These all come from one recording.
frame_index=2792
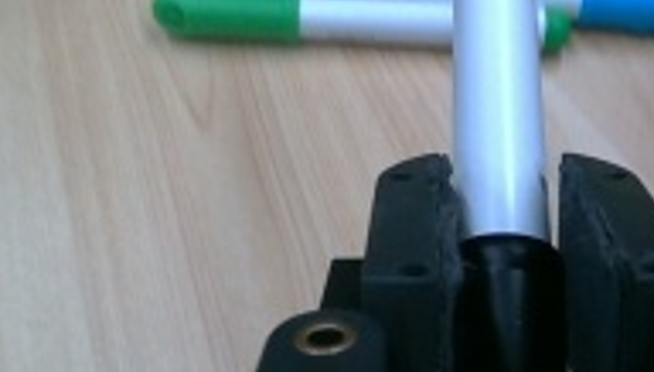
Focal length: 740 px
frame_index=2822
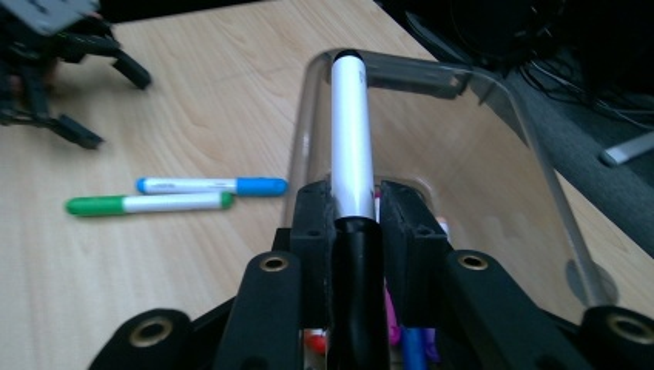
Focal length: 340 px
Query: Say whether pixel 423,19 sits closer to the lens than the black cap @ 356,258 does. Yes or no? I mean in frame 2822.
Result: No.
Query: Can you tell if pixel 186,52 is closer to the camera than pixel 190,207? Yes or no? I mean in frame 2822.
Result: No.
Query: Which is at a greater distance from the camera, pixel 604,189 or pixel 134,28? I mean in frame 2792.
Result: Pixel 134,28.
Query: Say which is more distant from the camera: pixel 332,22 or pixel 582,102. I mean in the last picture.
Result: Pixel 582,102.
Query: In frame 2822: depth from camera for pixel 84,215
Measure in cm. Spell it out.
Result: Twenty-eight centimetres.
